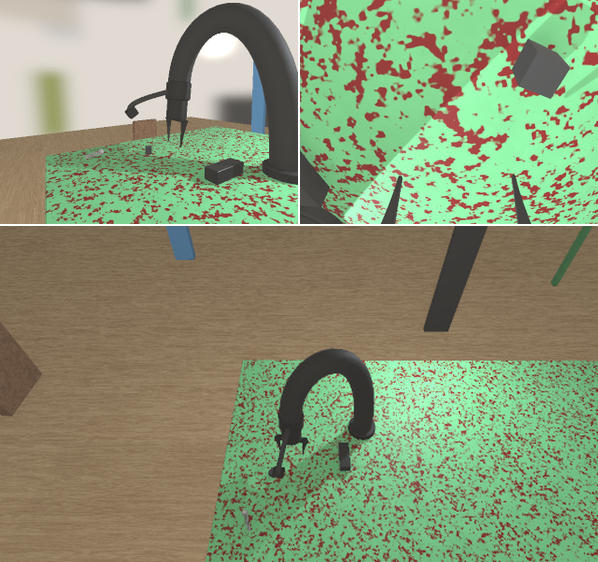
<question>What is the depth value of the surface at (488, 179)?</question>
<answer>Roughly 188 millimetres.</answer>
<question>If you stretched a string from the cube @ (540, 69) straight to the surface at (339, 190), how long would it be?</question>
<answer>Roughly 224 millimetres.</answer>
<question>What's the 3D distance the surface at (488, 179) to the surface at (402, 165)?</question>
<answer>Roughly 73 millimetres.</answer>
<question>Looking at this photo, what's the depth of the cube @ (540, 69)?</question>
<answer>Roughly 105 millimetres.</answer>
